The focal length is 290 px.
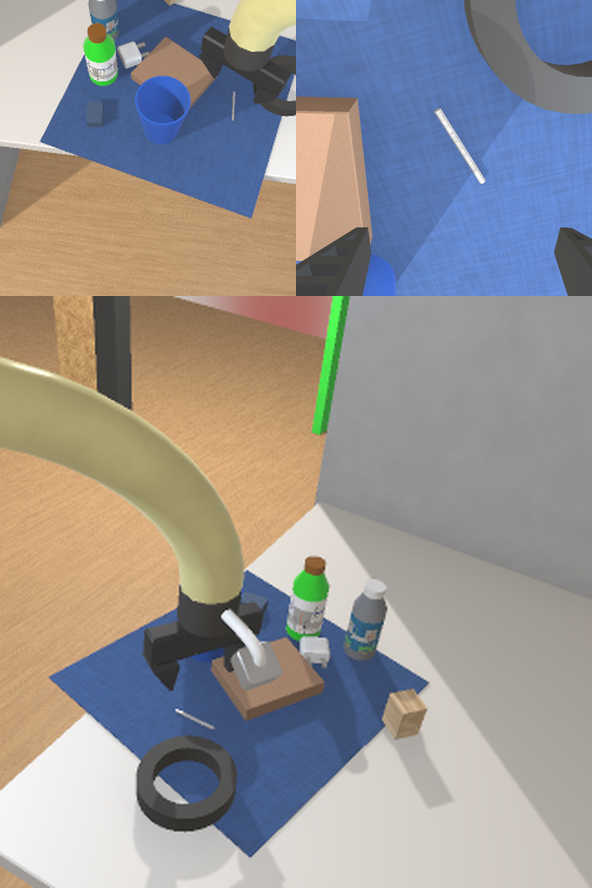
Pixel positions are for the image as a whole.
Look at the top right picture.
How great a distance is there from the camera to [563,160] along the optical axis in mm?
183

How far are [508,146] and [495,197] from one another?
0.128 ft

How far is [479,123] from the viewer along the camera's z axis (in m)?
0.167

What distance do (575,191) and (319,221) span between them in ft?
0.533

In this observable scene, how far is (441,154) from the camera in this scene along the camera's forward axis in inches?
6.94

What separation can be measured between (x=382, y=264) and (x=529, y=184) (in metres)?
0.119

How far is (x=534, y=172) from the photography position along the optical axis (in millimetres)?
186

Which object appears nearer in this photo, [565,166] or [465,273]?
[565,166]

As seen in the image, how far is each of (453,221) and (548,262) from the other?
88 millimetres

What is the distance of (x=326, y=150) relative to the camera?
147mm

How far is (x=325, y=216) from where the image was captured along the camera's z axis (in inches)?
6.57

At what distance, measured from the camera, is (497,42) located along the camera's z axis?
123mm

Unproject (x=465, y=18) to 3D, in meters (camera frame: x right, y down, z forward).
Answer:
(0.011, -0.063, 0.140)

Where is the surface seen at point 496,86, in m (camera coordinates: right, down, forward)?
(0.028, -0.033, 0.158)

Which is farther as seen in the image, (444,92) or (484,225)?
(484,225)

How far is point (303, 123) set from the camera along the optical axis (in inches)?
5.49

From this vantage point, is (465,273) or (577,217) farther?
(465,273)
